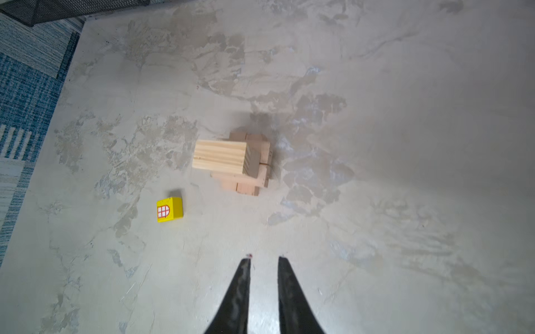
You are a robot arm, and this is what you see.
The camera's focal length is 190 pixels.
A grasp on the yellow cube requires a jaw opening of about 3.5 cm.
